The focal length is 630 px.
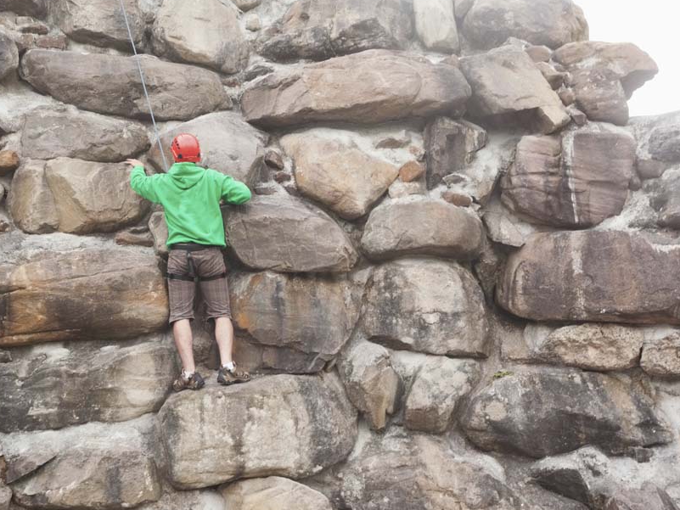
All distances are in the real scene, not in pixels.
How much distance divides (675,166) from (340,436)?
11.1ft

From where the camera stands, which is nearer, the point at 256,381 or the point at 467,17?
the point at 256,381

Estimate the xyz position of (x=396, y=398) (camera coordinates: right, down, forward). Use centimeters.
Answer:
(41, 106, 466)

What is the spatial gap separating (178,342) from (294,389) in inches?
34.9

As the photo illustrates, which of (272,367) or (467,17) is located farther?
(467,17)

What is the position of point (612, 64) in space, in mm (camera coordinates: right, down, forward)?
(2411, -1691, 5549)

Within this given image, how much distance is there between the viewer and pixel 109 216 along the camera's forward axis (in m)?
4.85

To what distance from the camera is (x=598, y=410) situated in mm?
4565

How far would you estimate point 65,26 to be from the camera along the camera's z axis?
5.57 meters

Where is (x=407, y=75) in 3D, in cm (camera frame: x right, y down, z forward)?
(57, -152, 529)

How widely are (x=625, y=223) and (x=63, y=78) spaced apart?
475 centimetres

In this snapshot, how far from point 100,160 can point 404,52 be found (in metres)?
2.80

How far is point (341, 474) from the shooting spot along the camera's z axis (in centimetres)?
444

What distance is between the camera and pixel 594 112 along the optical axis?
5404mm

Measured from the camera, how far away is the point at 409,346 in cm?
479

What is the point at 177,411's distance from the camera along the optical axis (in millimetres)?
4225

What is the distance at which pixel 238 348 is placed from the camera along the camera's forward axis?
4.70 m

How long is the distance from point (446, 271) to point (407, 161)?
40.3 inches

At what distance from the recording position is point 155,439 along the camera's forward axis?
169 inches

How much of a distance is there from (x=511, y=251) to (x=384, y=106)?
1.61 meters
